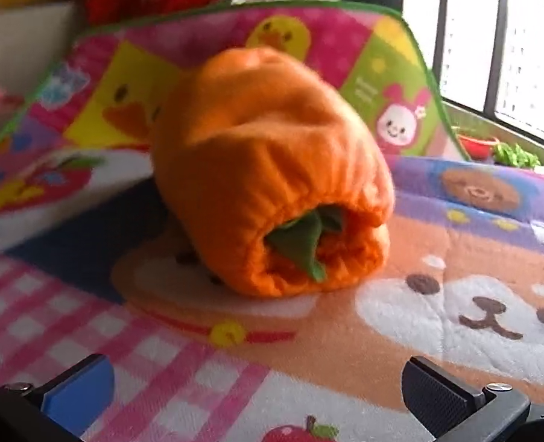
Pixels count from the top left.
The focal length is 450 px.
Prompt: depth from camera for the spot at (x=425, y=18)
A rough figure will do.
Response: About 331 centimetres

Prompt: depth from camera for the spot at (x=251, y=252)
A rough figure will do.
Response: About 21 centimetres

Prompt: If you measured straight from the spot at (x=520, y=184) to the spot at (x=218, y=227) with a ruler, what would you get? A rough figure will do.
Response: About 36 centimetres

Prompt: Quick check: how far is the spot at (x=208, y=122) from the spot at (x=425, y=18)? A rough figure will do.
Response: About 369 centimetres

